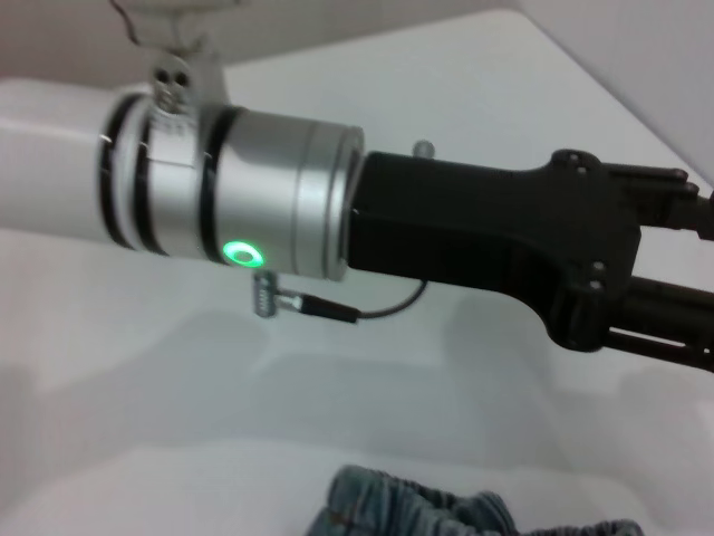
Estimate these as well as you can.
Estimate the camera's range to the white bench at 134,369. Report lengths in cm. Format: JSON
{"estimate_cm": 40.1}
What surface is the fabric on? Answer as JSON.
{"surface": "white, slightly glossy tabletop"}
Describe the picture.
A silver and white robot arm with a black gripper reaches across a white tabletop, with a piece of gathered blue denim-like fabric at the bottom edge.
At what distance from the camera does the surface at 48,503 appear, in cm? Format: JSON
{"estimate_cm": 34.9}
Straight-line distance, the white bench at 134,369 to the surface at 70,399, in cm? Format: JSON
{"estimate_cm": 3.7}
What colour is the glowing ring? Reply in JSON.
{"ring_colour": "green"}
